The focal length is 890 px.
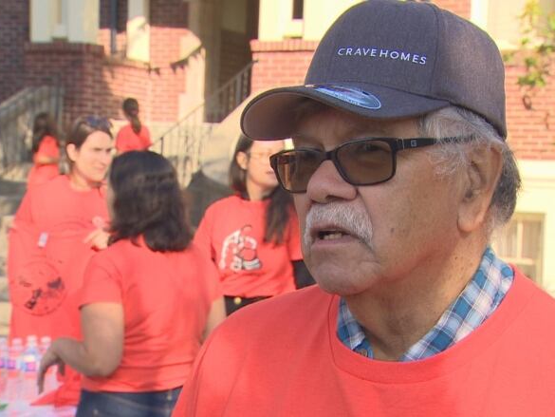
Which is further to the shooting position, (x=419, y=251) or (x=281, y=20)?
(x=281, y=20)

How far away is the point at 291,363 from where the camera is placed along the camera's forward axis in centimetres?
179

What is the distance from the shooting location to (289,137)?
1.89 metres

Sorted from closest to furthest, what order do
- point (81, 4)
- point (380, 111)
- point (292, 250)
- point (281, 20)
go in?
point (380, 111)
point (292, 250)
point (281, 20)
point (81, 4)

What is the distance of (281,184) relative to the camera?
6.28ft

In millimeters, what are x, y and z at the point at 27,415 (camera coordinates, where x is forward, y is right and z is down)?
(4154, -1151, 954)

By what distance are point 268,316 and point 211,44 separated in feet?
43.2

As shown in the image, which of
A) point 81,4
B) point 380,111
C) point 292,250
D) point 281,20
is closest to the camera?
point 380,111

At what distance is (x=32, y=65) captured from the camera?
527 inches

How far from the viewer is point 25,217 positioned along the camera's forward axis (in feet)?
19.5

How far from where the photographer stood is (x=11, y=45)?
14044mm

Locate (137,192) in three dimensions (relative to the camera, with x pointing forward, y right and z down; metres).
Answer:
(3.79, -0.59, -0.07)

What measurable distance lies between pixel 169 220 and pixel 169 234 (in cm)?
7

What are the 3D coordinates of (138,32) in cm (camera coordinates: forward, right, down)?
(1387, -214, -272)

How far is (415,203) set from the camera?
5.46 feet

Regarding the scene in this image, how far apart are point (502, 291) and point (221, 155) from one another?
939 cm

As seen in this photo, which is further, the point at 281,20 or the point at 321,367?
the point at 281,20

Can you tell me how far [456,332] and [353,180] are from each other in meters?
0.36

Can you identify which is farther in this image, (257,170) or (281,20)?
(281,20)

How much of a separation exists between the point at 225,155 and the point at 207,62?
409 centimetres

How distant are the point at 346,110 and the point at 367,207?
19 centimetres

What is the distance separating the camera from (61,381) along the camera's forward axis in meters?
4.51

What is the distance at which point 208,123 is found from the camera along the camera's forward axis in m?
13.2
